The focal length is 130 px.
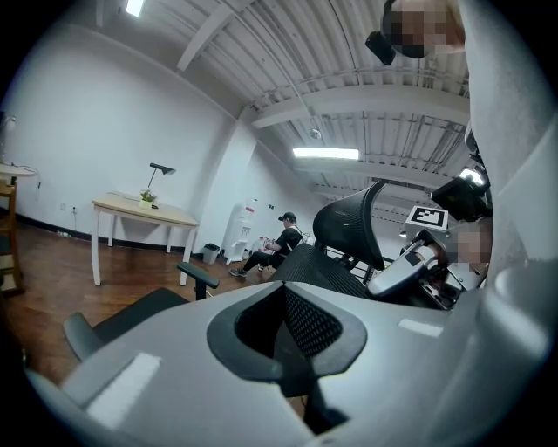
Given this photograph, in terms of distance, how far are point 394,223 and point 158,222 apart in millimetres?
6443

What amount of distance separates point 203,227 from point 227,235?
2.104 feet

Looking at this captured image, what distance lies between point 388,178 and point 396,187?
2.722 ft

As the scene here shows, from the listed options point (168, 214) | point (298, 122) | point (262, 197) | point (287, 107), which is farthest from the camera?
point (262, 197)

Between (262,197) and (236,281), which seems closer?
(236,281)

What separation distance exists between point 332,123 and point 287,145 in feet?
4.65

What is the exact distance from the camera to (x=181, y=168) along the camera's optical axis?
163.0 centimetres

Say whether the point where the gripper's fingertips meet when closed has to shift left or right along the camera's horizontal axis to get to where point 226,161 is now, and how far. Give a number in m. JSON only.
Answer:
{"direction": "left", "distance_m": 0.895}

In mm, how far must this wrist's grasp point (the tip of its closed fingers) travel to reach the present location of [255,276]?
2290

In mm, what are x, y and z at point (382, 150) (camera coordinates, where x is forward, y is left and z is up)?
(2041, -1999, 1345)

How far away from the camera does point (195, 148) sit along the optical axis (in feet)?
5.60

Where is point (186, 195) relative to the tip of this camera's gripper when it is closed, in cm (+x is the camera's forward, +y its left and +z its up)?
(167.6, 148.1, 42.5)

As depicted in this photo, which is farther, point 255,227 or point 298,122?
point 255,227

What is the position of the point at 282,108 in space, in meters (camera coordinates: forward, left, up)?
(1.700, -0.023, 1.715)

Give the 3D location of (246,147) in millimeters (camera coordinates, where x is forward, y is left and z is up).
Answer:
(2194, 624, 1293)

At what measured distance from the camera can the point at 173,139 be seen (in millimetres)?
1405

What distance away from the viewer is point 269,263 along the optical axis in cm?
179.8

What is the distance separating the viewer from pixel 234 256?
95.02 inches

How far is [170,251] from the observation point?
1.71m

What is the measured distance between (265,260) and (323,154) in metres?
1.95

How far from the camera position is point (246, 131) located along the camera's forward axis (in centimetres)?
209.2

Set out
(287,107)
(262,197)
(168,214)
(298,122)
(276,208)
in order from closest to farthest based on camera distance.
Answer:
(168,214) → (287,107) → (298,122) → (262,197) → (276,208)

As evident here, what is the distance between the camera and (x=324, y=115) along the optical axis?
1815mm

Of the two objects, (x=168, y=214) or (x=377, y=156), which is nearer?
(x=168, y=214)

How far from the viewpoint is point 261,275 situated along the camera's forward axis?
7.405ft

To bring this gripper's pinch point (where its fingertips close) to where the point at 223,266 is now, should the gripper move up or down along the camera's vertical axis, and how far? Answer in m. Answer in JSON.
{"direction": "down", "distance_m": 0.751}

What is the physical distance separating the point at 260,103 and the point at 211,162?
138.3cm
